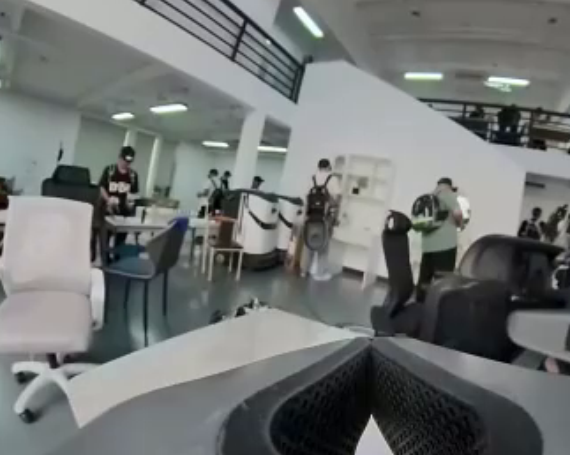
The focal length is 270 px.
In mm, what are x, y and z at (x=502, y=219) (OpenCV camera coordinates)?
(2900, -72, 2833)

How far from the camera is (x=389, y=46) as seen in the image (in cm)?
641.9

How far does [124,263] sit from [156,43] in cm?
247.4

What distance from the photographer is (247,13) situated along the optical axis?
3710 mm

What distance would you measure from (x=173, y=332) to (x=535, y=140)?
668.6 centimetres

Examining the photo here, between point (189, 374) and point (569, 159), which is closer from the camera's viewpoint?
point (189, 374)

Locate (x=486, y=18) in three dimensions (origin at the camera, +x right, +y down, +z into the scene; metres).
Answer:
(4.315, -4.953, 3.932)

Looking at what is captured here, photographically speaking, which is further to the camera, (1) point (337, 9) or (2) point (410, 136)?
(1) point (337, 9)

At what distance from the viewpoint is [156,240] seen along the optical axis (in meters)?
1.73

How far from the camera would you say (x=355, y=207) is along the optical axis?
3.99m

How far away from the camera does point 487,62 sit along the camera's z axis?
523.9 centimetres

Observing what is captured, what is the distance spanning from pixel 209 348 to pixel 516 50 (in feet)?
27.87

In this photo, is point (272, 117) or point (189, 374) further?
point (272, 117)

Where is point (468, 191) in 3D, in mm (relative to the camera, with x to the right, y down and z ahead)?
(2500, -490, 3074)

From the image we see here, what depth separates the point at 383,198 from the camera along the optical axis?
3749mm

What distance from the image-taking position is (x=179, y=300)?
2470 mm

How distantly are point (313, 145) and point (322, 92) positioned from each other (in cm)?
101.5

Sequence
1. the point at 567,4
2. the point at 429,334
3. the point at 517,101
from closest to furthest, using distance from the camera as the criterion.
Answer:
1. the point at 429,334
2. the point at 567,4
3. the point at 517,101

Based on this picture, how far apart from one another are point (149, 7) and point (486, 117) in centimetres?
620.5

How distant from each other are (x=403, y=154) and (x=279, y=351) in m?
3.69

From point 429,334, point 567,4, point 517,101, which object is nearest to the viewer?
point 429,334

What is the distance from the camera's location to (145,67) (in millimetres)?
3565

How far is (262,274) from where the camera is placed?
3.57 meters
